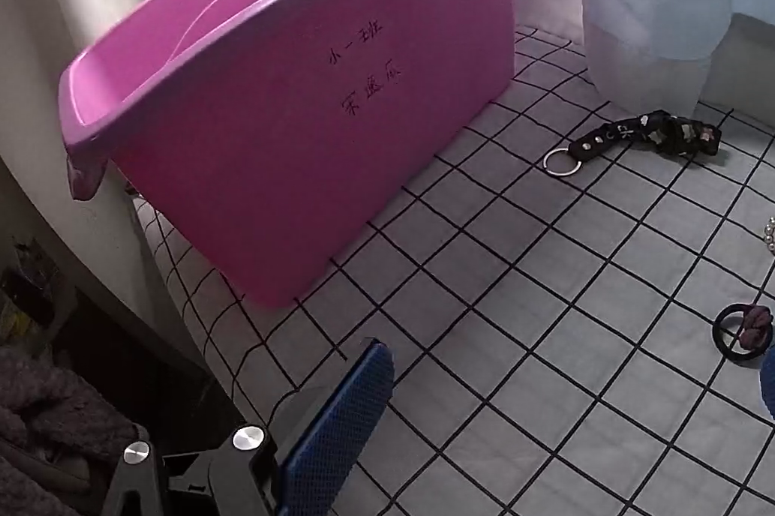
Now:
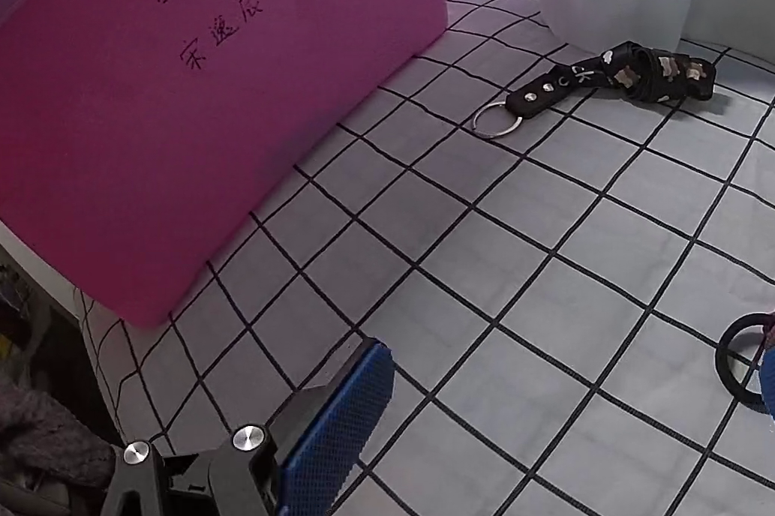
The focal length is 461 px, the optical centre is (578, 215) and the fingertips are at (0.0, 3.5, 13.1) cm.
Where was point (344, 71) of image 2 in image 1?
[444, 116]
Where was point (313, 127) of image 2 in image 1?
[417, 158]
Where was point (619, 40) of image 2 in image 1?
[652, 107]
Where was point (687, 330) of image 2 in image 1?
[695, 313]
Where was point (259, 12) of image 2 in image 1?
[398, 74]
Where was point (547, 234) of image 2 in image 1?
[603, 248]
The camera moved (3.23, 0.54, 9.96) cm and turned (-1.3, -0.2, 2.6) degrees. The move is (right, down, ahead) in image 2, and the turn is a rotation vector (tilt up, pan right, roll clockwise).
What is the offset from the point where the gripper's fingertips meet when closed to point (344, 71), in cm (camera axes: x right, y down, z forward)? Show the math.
Same point in image 1: (444, 116)
Lens distortion: too large to triangulate
Estimated depth ≈ 23.6 cm
Right of the camera ≈ -13.7 cm
Down from the camera ≈ -8.5 cm
Offset = (right, down, depth) − fingertips = (-13.7, -8.5, 23.6) − (0.0, 3.5, 13.1) = (-13.7, -12.0, 10.5) cm
If I closed now, would that point be between the fingertips? no
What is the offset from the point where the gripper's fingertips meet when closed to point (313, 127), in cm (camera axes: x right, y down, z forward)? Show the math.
Same point in image 1: (417, 158)
Lens distortion: too large to triangulate
Estimated depth ≈ 23.0 cm
Right of the camera ≈ -15.3 cm
Down from the camera ≈ -5.1 cm
Offset = (right, down, depth) − fingertips = (-15.3, -5.1, 23.0) − (0.0, 3.5, 13.1) = (-15.3, -8.6, 9.9) cm
If I closed now, would that point be between the fingertips? no
